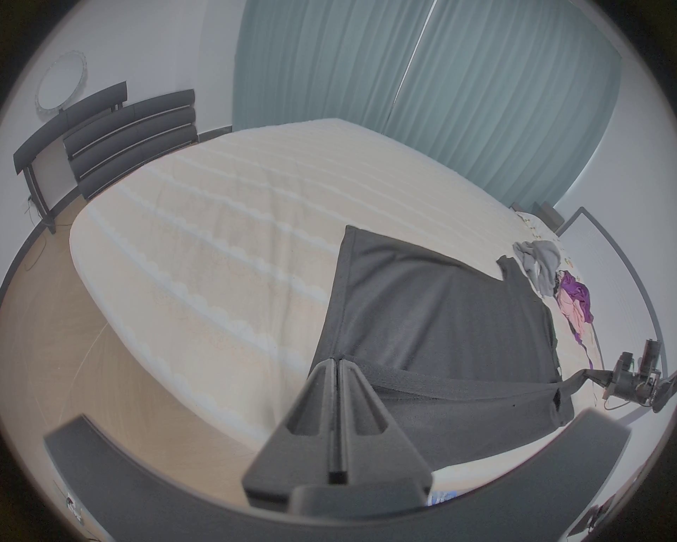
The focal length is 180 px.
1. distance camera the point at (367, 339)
Around 0.185 meters.
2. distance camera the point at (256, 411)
Around 0.126 meters.
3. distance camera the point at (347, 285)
Around 0.221 meters.
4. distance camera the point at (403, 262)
Around 0.272 meters.
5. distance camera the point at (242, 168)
Around 0.333 meters.
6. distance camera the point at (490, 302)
Around 0.278 meters.
